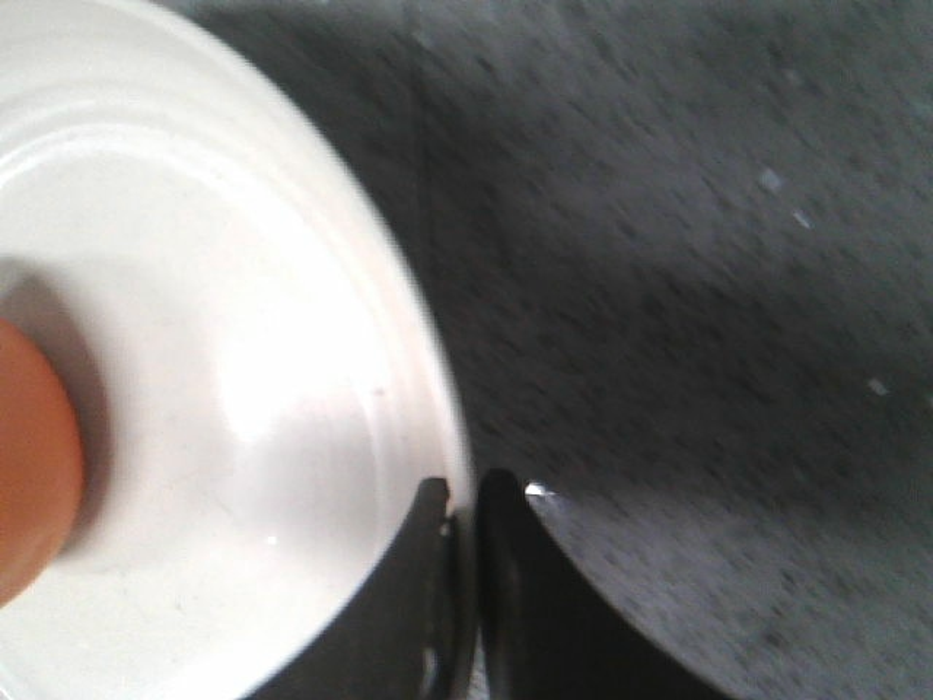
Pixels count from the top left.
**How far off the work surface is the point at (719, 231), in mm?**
0 millimetres.

